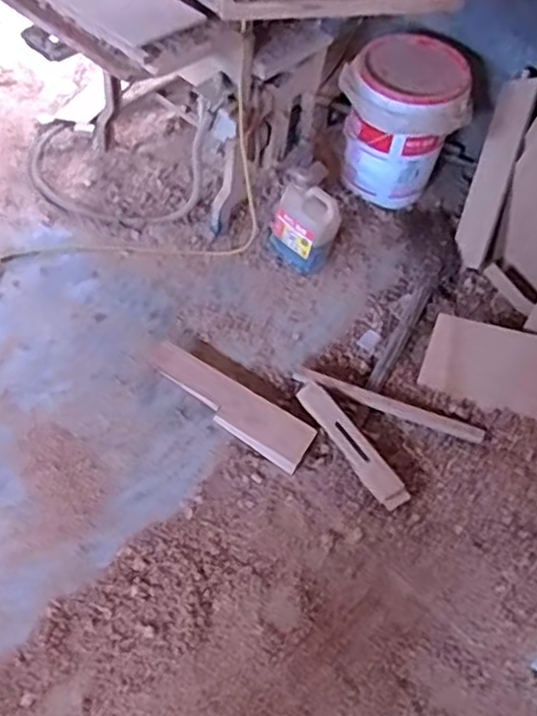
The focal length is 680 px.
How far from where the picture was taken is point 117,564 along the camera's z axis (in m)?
1.436

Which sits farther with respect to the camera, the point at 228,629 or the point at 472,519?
the point at 472,519

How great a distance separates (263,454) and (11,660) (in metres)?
0.708

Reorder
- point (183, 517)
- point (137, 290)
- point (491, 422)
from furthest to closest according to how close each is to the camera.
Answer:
point (137, 290), point (491, 422), point (183, 517)

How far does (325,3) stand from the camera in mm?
1367

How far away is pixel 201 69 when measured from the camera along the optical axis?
215.7 cm

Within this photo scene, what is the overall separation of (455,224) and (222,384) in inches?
36.68

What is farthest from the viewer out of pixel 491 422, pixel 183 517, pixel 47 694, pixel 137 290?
pixel 137 290

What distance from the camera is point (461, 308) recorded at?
1.953 metres

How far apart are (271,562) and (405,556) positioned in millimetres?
307

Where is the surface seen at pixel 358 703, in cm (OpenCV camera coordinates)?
(18.4, 70.6, 134.8)

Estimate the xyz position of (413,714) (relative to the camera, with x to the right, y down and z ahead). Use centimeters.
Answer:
(29.6, 72.7, 135.1)

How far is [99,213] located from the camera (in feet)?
6.651

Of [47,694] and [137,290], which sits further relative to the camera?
[137,290]

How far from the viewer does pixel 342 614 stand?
1.461m

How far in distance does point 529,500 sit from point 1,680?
46.80 inches

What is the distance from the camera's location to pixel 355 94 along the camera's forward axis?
191.2 cm

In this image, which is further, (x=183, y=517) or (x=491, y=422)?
(x=491, y=422)

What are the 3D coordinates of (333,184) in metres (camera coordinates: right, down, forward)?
(0.209, -0.559, 2.246)

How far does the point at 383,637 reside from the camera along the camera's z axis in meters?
1.433

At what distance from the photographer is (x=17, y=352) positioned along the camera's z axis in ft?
5.423

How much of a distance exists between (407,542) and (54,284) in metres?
1.130

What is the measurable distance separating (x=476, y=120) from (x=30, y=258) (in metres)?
1.355
